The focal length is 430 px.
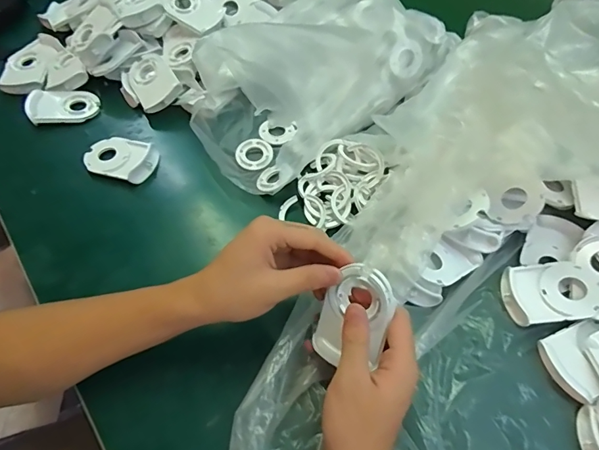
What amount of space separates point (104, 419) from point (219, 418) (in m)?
0.092

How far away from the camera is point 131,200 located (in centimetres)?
48.3

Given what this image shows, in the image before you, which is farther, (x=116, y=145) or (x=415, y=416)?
(x=116, y=145)

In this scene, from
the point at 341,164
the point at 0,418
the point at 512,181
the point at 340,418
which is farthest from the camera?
the point at 0,418

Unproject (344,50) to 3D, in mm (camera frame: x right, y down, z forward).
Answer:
(52, -203, 499)

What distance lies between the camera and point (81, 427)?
3.609 ft

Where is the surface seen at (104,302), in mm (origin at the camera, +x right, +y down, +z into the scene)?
(-154, 62, 340)

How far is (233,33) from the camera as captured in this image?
45.0 centimetres

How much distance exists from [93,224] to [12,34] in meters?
0.402

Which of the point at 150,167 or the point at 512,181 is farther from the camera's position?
the point at 150,167

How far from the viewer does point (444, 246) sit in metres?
0.427

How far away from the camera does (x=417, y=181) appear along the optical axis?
40.8 centimetres

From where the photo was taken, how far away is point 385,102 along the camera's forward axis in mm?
528

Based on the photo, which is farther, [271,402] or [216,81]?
[216,81]

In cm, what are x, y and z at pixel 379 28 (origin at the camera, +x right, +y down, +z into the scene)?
(9.8, -24.0, 52.4)

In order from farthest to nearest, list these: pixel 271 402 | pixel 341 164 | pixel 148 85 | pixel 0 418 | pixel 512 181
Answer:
1. pixel 0 418
2. pixel 148 85
3. pixel 341 164
4. pixel 512 181
5. pixel 271 402

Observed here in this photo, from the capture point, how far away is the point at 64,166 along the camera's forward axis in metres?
0.508

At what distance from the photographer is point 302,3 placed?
23.10 inches

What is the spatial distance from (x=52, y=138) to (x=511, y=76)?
519 millimetres

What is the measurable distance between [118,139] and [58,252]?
164 mm

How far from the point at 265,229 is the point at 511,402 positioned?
0.252 metres

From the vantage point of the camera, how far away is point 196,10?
0.598 metres

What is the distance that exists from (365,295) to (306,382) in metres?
0.091
